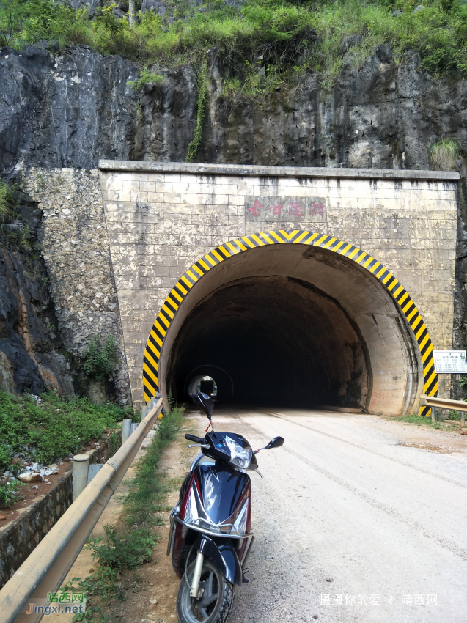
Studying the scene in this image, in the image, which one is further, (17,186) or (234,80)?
(234,80)

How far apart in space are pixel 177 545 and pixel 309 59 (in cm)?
1428

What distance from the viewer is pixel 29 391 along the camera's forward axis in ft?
23.0

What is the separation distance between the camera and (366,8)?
1582 centimetres

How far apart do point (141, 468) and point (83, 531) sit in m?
2.79

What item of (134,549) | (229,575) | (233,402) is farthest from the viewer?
(233,402)

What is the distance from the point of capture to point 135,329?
9.57 metres

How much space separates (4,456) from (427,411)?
878cm

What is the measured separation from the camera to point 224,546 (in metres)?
2.25

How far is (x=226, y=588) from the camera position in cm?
211

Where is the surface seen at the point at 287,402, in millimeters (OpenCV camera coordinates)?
(2490, 4213, 20734)

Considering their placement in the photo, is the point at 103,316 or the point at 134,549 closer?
the point at 134,549

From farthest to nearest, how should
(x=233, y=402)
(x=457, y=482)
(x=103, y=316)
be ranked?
(x=233, y=402), (x=103, y=316), (x=457, y=482)

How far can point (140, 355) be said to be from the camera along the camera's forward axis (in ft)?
31.1

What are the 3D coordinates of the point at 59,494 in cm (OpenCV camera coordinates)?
(-169, 178, 433)

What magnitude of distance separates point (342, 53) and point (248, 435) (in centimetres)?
1172

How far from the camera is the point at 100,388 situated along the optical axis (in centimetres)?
938

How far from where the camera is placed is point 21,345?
300 inches

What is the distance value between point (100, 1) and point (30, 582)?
32580 millimetres

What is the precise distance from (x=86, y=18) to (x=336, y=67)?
8.31 meters

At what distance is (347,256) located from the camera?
10359 mm

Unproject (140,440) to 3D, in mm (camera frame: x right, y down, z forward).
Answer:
(-962, 1330, 4605)

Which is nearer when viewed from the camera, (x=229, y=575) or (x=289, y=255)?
(x=229, y=575)
